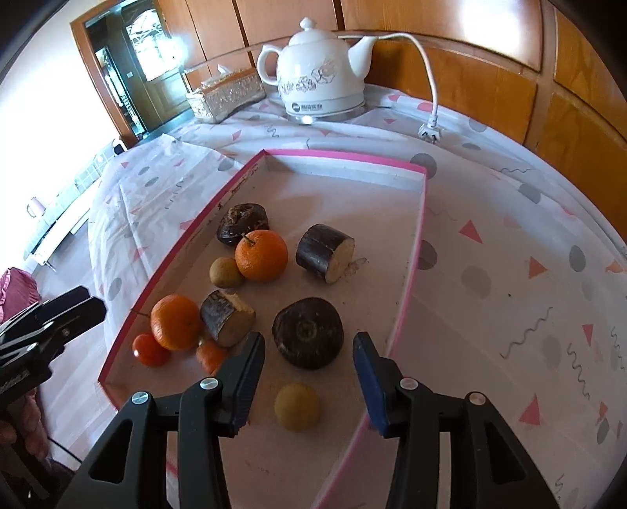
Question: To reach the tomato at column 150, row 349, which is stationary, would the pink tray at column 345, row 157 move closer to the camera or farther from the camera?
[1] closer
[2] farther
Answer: [1] closer

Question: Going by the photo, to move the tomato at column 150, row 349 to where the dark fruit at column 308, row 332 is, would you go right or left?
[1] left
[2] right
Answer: [2] right

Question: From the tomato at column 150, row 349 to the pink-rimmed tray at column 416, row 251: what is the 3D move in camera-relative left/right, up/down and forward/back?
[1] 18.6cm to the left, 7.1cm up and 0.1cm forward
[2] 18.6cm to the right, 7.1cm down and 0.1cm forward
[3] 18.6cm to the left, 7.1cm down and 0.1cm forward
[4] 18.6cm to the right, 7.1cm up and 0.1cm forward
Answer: [4] 18.6cm to the right, 7.1cm up and 0.1cm forward

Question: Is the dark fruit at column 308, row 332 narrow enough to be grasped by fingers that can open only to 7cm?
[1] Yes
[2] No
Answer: [1] Yes

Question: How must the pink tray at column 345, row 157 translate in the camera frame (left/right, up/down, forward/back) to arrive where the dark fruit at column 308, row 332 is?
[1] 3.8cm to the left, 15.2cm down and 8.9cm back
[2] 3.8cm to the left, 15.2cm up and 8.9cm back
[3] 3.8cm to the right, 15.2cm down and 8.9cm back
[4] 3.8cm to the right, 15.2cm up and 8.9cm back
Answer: [1] 3.8cm to the left, 15.2cm down and 8.9cm back

